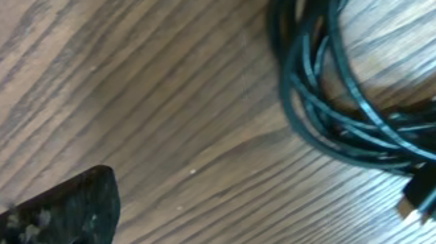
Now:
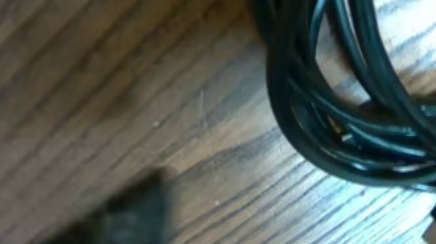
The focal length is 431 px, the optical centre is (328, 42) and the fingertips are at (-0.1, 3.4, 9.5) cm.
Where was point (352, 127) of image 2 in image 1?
[347, 126]
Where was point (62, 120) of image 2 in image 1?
[158, 108]
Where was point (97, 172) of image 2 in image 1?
[178, 144]
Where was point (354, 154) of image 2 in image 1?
[350, 144]
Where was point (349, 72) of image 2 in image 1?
[348, 86]
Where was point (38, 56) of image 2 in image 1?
[147, 66]
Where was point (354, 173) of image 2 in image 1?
[349, 158]
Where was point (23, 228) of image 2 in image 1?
[134, 176]
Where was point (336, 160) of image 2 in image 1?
[333, 146]
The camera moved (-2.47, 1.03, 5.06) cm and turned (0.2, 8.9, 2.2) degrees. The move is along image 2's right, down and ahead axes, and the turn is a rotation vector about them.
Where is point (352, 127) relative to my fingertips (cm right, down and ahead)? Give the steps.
Match in image 1: (347, 126)
Lens distortion: small
Corrected for the turn = (347, 126) rotated by (-0.2, -8.9, -2.2) degrees = (283, 128)
Disparity in x = 283 − 352 = -69 px
Pixels from centre = 283 − 328 = -45 px
Depth = (focal length × move right − pixels from centre × move ahead) ÷ disparity = (431 × (-2.47) − (-45) × 5.06) ÷ (-69) = (-1064.57 − (-227.7)) ÷ (-69) = -836.87 ÷ (-69) = 12.1 cm
Right of the camera = (x − centre x) × depth ÷ focal length = (352 − 328) × 12.1 ÷ 431 = 0.7 cm
Down from the camera = (y − centre y) × depth ÷ focal length = (127 − 42) × 12.1 ÷ 431 = 2.4 cm
Offset = (right, down, depth) − fingertips = (0.7, 2.4, 12.1) − (-0.1, 3.4, 9.5) = (0.8, -1.0, 2.6) cm
Between the fingers? no
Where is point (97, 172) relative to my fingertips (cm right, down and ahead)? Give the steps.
Match in image 1: (178, 144)
Lens distortion: small
Corrected for the turn = (178, 144) rotated by (-0.2, -8.9, -2.2) degrees = (102, 160)
Disparity in y = 160 − 172 = -12 px
Pixels from centre = 160 − 42 = 118 px
Depth = (focal length × move down − pixels from centre × move ahead) ÷ disparity = (431 × 1.03 − 118 × 5.06) ÷ (-12) = (443.93 − 597.08) ÷ (-12) = -153.15 ÷ (-12) = 12.8 cm
Right of the camera = (x − centre x) × depth ÷ focal length = (97 − 328) × 12.8 ÷ 431 = -6.9 cm
Down from the camera = (y − centre y) × depth ÷ focal length = (172 − 42) × 12.8 ÷ 431 = 3.9 cm
Offset = (right, down, depth) − fingertips = (-6.9, 3.9, 12.8) − (-0.1, 3.4, 9.5) = (-6.8, 0.5, 3.3) cm
Between the fingers? no
